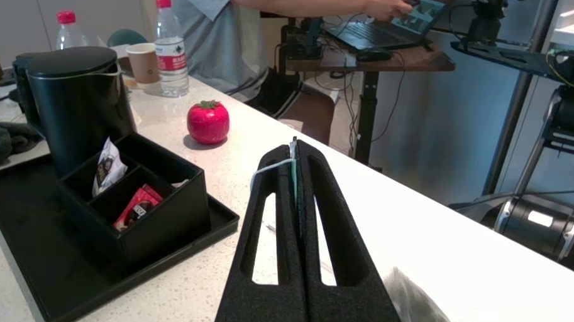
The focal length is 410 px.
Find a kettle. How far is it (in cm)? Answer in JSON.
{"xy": [71, 90], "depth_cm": 52.7}
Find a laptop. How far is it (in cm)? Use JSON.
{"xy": [395, 34], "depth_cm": 143.9}
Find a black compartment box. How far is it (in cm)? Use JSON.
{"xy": [177, 220], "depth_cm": 47.8}
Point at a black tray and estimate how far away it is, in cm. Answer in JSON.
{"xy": [77, 279], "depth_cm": 46.2}
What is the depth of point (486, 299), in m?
0.418
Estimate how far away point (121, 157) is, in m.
0.550
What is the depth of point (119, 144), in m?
0.573
